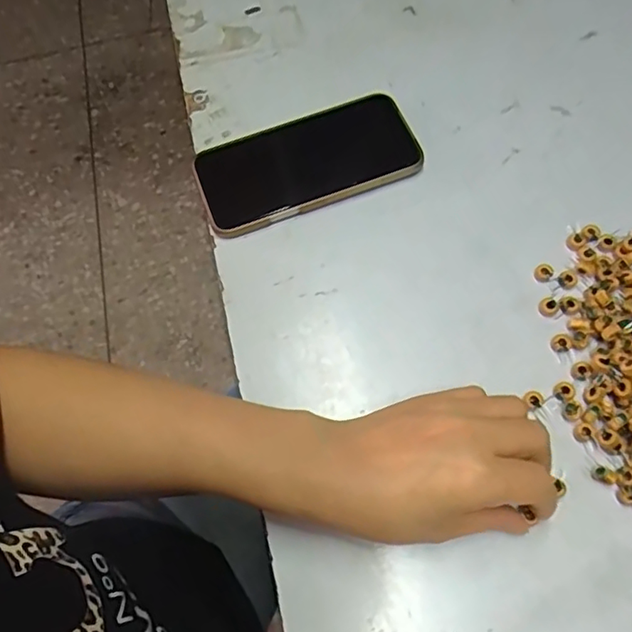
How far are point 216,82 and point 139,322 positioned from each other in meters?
0.836

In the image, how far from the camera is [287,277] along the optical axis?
386 millimetres

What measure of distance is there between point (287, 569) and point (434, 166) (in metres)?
0.289

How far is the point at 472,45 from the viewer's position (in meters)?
0.473

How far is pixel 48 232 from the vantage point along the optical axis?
1336 mm

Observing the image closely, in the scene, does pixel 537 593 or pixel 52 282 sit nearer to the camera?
pixel 537 593

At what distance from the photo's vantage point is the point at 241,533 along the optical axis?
19.51 inches

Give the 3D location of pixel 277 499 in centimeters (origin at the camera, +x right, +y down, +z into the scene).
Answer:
(-1.9, 8.9, 27.0)

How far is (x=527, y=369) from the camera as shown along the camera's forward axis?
13.78 inches

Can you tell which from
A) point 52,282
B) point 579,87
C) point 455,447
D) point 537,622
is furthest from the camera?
point 52,282

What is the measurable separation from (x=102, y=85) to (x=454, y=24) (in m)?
1.431

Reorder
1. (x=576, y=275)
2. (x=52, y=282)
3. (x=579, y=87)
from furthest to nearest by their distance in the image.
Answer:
(x=52, y=282) > (x=579, y=87) > (x=576, y=275)

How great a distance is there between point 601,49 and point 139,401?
45.7cm

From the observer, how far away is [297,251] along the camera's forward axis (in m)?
0.390

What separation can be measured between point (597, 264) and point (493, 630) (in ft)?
0.774

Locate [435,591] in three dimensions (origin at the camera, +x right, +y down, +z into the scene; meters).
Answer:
(0.065, 0.150, 0.300)

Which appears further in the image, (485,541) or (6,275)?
(6,275)

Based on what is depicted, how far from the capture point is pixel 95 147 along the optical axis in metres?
1.471

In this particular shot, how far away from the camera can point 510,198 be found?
1.315 ft

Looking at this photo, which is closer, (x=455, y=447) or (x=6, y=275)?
(x=455, y=447)

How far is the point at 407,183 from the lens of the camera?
405 millimetres

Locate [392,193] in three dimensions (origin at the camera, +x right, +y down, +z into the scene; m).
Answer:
(0.056, -0.090, 0.403)

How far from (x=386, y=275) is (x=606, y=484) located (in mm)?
183
